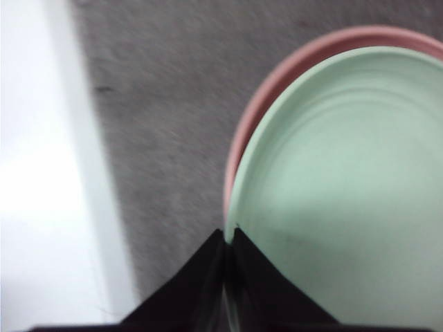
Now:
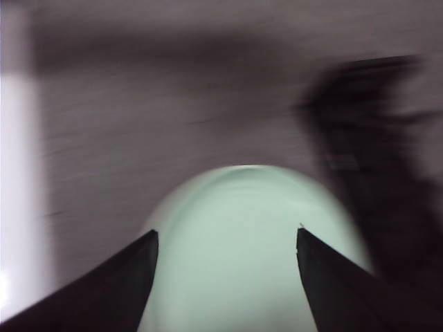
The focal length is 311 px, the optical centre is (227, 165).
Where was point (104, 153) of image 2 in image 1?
[152, 16]
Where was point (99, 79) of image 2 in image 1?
out of view
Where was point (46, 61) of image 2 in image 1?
out of view
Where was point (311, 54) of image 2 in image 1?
out of view
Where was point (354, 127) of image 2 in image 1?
out of view
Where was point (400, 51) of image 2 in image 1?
out of view
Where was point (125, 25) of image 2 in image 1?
out of view
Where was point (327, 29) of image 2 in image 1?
out of view
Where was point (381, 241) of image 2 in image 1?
out of view
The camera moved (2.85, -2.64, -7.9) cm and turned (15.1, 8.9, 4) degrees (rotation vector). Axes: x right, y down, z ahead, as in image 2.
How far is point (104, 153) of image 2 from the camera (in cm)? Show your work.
Same point in image 1: (152, 16)
Lens distortion: small
Corrected for the turn = (152, 16) rotated by (-15.1, -8.9, -4) degrees = (100, 109)
Parallax in y = 109 - 153 = -44 px
Pixels from centre = 109 - 165 = -56 px
Depth = (focal length × move down - pixels from centre × move ahead) / parallax = (311 × (-2.64) - (-56) × (-7.9)) / (-44) = (-821.04 - 442.4) / (-44) = -1263.44 / (-44) = 28.7 cm
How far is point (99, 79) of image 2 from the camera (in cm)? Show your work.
Same point in image 1: out of view, so can't triangulate
Depth by eye ≈ 31.4 cm
